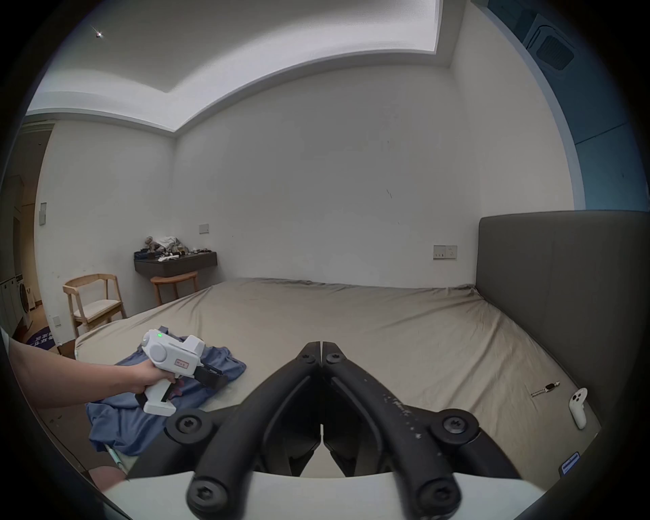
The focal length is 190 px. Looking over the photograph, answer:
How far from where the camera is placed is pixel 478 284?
1.014 m

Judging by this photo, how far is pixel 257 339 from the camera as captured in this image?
2.244 ft

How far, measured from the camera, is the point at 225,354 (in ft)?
1.776

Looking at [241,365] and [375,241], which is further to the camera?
[375,241]

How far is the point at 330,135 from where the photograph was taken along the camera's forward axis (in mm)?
1252

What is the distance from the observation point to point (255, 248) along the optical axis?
5.226ft

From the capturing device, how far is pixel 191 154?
1.718 m

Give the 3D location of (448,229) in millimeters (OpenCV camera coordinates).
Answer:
(834, -212, 1122)

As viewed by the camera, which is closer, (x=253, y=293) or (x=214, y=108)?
(x=253, y=293)

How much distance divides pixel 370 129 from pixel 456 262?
1.126 metres

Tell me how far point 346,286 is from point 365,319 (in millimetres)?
513

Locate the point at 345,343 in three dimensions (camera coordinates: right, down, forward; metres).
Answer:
(0.074, 0.304, 0.663)

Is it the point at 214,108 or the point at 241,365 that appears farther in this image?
the point at 214,108

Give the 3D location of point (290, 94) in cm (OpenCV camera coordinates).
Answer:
(-30.7, -148.0, 127.4)

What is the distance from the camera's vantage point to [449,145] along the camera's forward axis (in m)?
1.010

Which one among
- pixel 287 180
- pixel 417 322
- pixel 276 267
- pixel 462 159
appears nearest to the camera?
pixel 417 322

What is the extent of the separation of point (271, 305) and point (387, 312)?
62.6 cm

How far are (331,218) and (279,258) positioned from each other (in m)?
0.535

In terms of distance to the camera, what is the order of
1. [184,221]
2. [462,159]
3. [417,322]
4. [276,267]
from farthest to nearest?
[184,221]
[276,267]
[462,159]
[417,322]

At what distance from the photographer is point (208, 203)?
1706mm

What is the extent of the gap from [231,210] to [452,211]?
71.78 inches

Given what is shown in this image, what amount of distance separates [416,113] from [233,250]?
6.315 feet

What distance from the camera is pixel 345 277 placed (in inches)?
54.88
